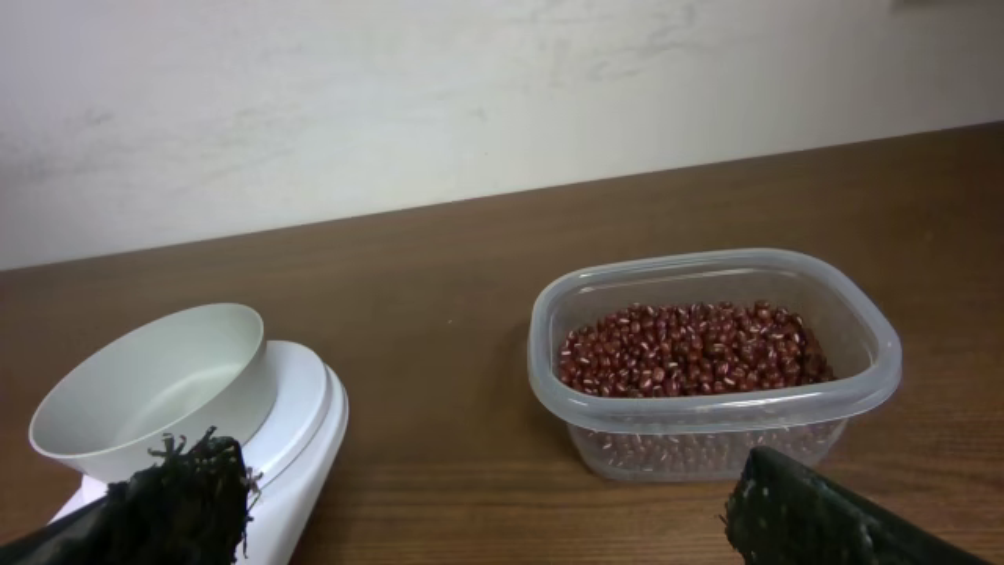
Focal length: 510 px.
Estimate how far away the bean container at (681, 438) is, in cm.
21.4
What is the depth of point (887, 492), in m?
0.234
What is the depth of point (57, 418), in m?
0.270
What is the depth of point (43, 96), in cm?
58.9
